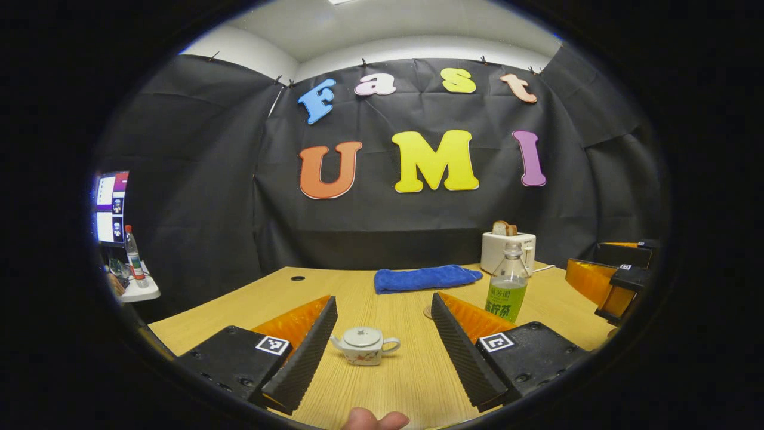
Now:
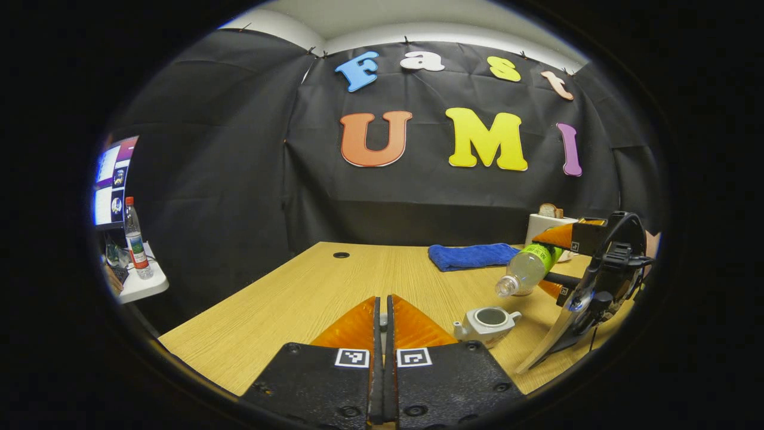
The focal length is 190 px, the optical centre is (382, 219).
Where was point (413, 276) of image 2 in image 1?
[350, 297]
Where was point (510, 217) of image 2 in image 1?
[461, 237]
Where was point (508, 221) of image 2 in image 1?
[461, 241]
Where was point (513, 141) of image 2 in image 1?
[462, 159]
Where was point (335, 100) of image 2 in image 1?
[296, 133]
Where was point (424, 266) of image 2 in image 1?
[364, 289]
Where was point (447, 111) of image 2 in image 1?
[394, 137]
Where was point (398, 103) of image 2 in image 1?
[350, 132]
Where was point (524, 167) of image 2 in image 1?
[474, 185]
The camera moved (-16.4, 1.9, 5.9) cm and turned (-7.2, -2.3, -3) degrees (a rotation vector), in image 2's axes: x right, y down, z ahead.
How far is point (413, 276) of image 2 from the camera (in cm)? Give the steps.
Same point in image 1: (350, 297)
Lens distortion: too large to triangulate
Estimated depth ≈ 46.1 cm
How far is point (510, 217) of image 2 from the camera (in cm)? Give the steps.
Same point in image 1: (461, 237)
Lens distortion: too large to triangulate
Estimated depth ≈ 63.4 cm
